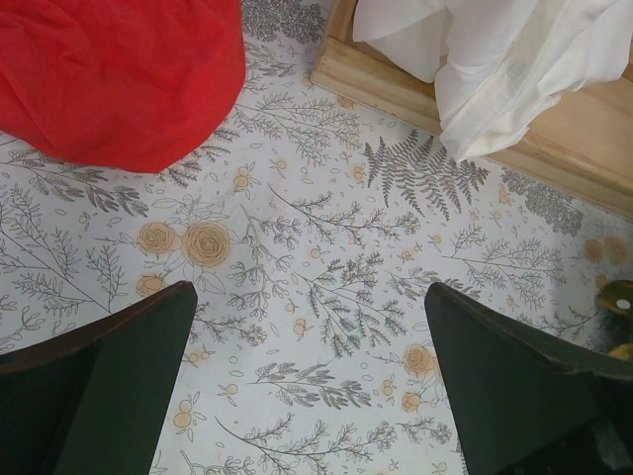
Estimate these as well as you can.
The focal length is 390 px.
Suppose the picture is shown in a mirror. Does the red cloth at (113, 83) then appear on the right?
Answer: yes
Compared with the left side of the image, does the right side show less or more of the red cloth at (113, 83)?
Answer: less
Is there more horizontal room between the wooden rack at (598, 173) and the left edge of the photo than between it and the right edge?
Answer: yes
Assuming grippers parked at each side edge of the image and the closer one picks things up, will the right gripper pick up the wooden rack at (598, 173)?
Answer: yes
